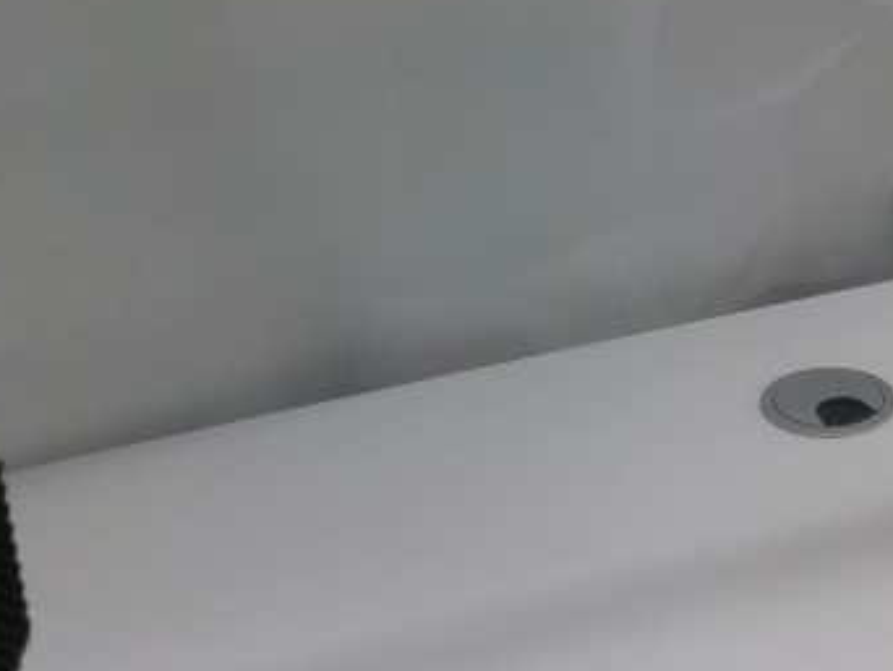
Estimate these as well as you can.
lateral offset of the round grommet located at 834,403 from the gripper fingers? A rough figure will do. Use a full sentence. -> I need to move sideways to line up with the round grommet located at 834,403, and the move is 16 centimetres to the right.
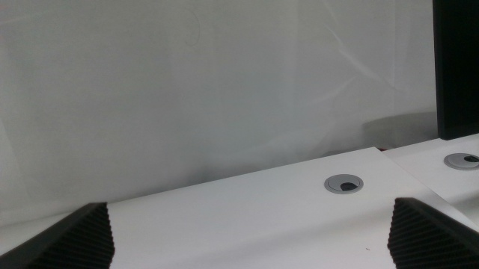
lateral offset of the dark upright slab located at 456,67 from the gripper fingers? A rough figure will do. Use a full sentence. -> I need to move sideways to line up with the dark upright slab located at 456,67, and the move is 25 centimetres to the right.
